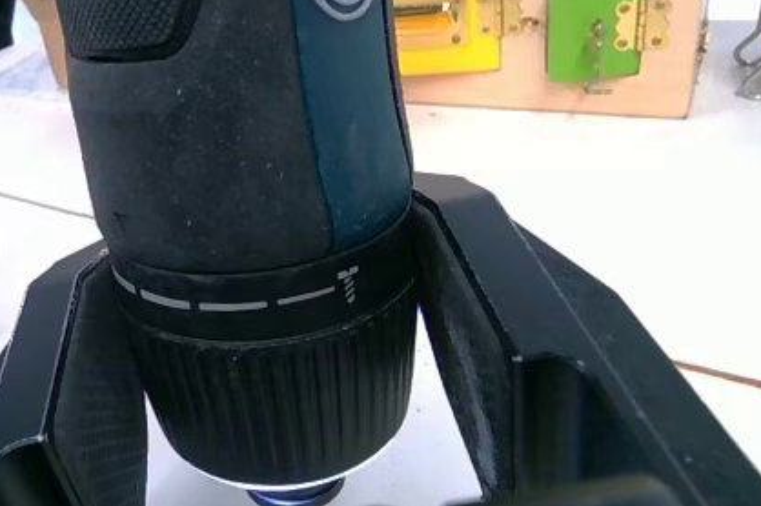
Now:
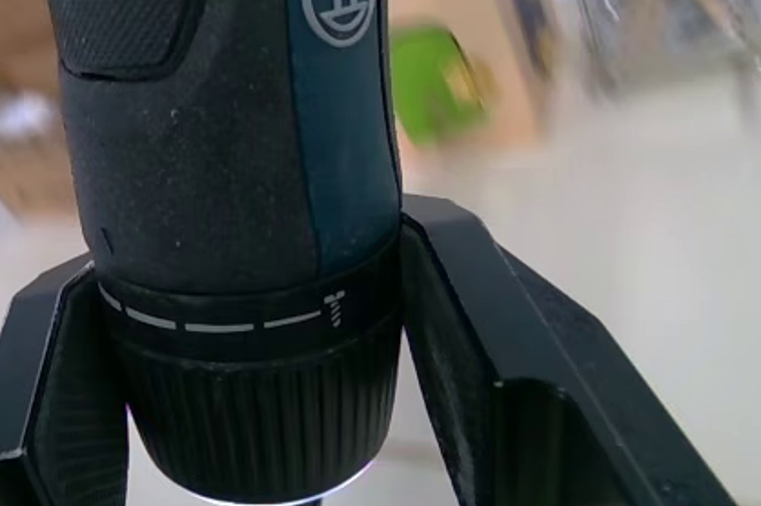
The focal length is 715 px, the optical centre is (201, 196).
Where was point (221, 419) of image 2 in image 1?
on the gripper
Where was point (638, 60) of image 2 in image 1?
out of view
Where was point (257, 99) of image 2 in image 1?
moved
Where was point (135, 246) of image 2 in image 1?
on the gripper
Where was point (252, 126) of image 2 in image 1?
moved
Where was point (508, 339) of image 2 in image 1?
on the gripper
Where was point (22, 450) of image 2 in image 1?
on the gripper
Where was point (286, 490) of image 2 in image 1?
on the gripper
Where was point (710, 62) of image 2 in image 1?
out of view
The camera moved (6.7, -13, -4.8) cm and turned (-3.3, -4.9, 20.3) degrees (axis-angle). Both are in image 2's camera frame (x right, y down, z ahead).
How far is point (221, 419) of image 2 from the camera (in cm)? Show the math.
In image 1: it moves with the camera, so can't triangulate
Depth ≈ 8.0 cm
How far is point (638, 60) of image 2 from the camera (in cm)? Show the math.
In image 1: out of view, so can't triangulate
Depth ≈ 35.9 cm
